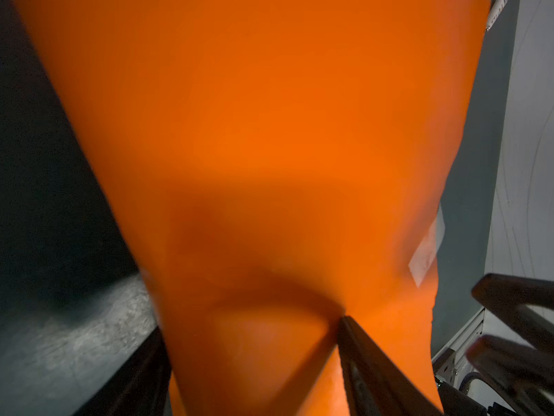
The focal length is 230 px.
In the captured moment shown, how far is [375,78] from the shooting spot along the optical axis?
0.210 ft

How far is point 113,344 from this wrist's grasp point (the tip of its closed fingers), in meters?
0.08

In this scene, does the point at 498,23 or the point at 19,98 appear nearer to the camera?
the point at 19,98

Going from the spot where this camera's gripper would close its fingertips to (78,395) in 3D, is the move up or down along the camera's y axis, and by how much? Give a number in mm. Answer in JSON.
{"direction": "down", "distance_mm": 35}

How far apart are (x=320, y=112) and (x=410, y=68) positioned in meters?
0.04

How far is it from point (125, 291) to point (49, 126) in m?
0.08

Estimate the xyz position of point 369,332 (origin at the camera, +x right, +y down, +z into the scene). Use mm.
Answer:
(40, 52, 109)

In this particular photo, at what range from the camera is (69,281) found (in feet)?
0.32

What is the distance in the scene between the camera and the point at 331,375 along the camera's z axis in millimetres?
90

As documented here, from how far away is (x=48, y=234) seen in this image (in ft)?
0.29

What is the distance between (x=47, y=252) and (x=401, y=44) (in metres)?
0.15

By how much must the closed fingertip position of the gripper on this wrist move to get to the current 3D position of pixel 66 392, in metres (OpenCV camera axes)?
(-0.088, 0.032, 0.006)

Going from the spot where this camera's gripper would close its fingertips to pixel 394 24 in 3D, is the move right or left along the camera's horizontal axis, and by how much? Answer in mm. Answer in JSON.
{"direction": "right", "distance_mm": 41}

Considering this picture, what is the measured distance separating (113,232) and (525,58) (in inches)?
28.90

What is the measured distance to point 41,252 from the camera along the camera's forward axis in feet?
0.29

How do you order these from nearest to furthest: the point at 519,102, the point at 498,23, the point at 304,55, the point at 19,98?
the point at 304,55 → the point at 19,98 → the point at 498,23 → the point at 519,102

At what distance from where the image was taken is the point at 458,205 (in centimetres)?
39.5

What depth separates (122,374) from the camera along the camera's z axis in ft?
0.21

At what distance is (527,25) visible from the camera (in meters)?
0.48

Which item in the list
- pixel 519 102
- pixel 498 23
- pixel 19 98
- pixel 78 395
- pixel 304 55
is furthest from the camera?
pixel 519 102

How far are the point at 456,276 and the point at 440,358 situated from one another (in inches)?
5.20

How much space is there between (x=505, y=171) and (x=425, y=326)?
0.56m

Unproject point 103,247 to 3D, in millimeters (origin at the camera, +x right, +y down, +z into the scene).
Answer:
(-82, 17, 103)

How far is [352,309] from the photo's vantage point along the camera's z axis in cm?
9.4

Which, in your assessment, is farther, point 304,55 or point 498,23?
point 498,23

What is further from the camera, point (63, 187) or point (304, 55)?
point (63, 187)

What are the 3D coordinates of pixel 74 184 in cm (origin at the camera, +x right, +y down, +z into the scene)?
(-8.8, -1.0, 9.3)
